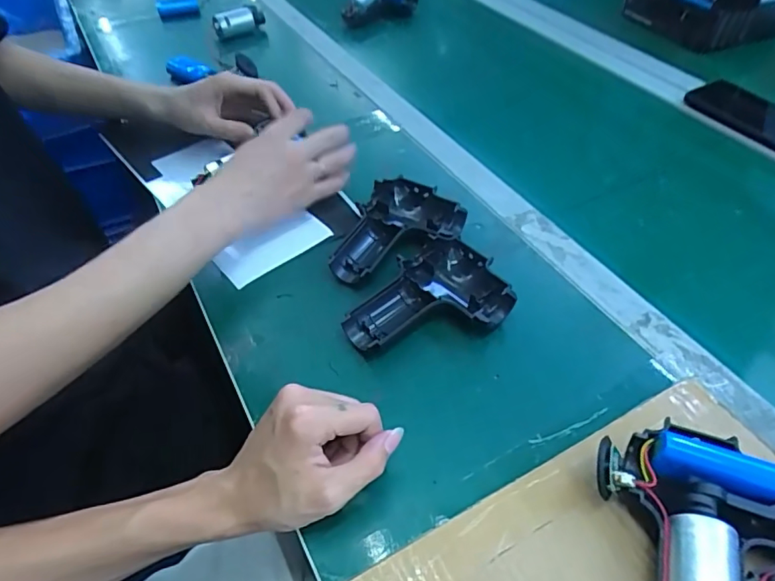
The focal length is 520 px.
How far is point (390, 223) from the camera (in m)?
0.488
